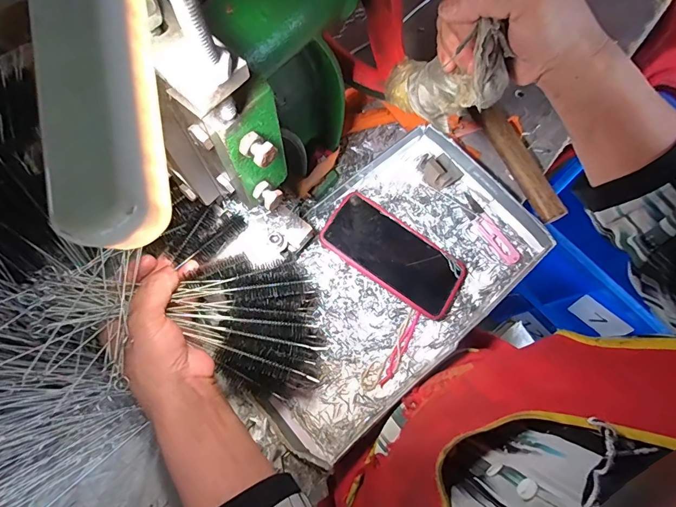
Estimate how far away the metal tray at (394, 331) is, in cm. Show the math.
Endpoints: (266, 413), (500, 182)
True size: about 36.9 cm
Apparent size = sqrt((500 - 266)^2 + (413 - 182)^2) = 329 px
Focal length: about 390 px
Distance from the camera = focal length * true size / apparent size = 390 * 36.9 / 329 = 43.7 cm
